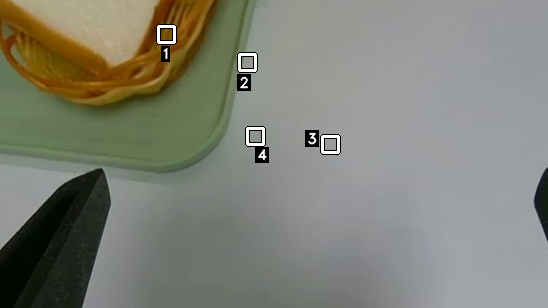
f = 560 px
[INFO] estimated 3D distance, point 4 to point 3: 4 cm.
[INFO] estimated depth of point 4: 29 cm.
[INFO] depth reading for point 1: 29 cm.
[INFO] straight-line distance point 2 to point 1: 4 cm.
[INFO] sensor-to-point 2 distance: 31 cm.
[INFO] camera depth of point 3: 28 cm.
